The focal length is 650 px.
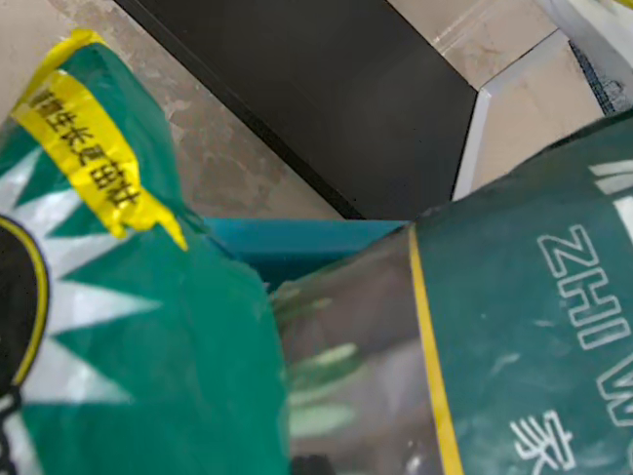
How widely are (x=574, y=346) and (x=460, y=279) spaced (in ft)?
0.085

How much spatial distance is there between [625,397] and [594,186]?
44mm

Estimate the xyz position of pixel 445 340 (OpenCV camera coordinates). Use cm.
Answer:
(2.7, 1.9, 14.7)

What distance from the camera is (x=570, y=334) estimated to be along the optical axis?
0.475 feet

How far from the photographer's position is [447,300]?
0.492 ft

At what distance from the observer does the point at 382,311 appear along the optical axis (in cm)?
15.2

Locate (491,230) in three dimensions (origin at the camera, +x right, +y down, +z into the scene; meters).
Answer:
(0.040, -0.003, 0.157)

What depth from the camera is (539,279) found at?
148 millimetres

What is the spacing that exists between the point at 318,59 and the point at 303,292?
288 mm

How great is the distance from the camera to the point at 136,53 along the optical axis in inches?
13.57

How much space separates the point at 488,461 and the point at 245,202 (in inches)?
9.08

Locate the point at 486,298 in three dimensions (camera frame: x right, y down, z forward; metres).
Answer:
(0.037, 0.011, 0.149)

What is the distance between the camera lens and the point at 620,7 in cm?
29.8

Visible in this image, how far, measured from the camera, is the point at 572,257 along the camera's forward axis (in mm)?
149

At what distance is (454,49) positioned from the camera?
0.559 metres

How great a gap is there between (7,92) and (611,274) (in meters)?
0.261

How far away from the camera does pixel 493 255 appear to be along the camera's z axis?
0.153 metres
